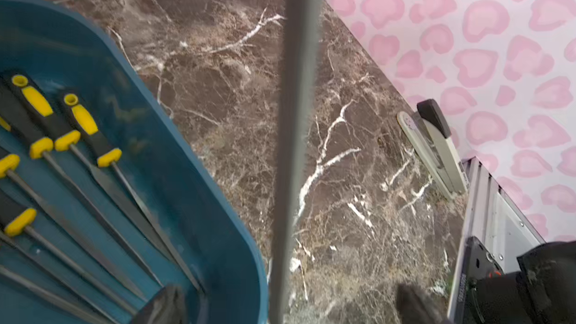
The teal storage box seen at x=220, y=214 lies ahead of the gripper tips, along the gripper axis, by 3.8 in.
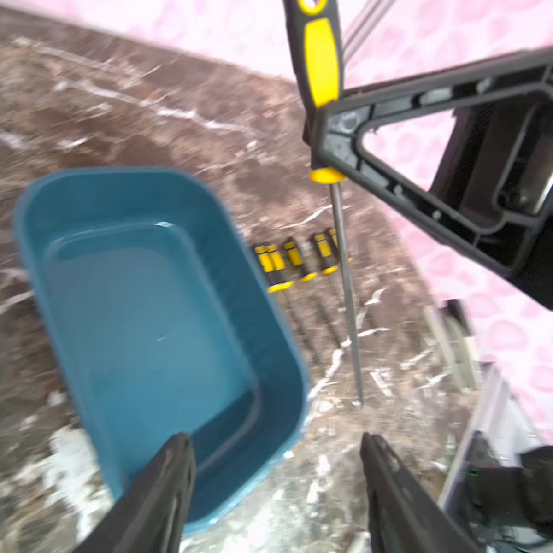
The dark teal plastic storage box seen at x=150, y=326 lies ahead of the gripper tips, along the gripper axis, by 6.5 in.
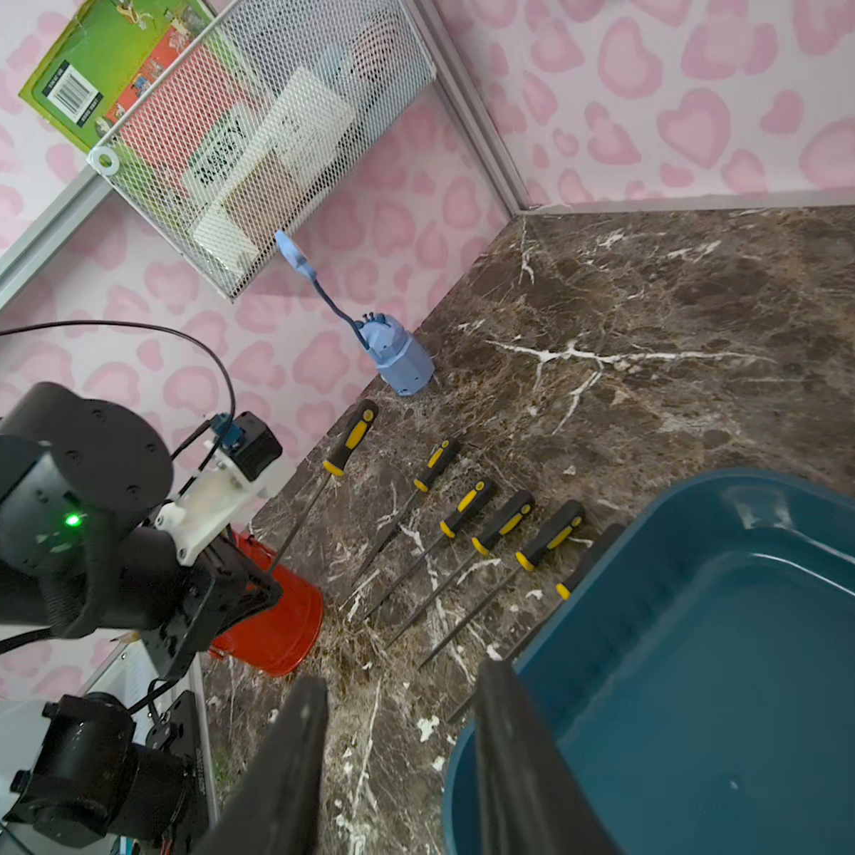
The storage box seen at x=819, y=665 lies ahead of the gripper tips, along the gripper axis, by 4.0 in.
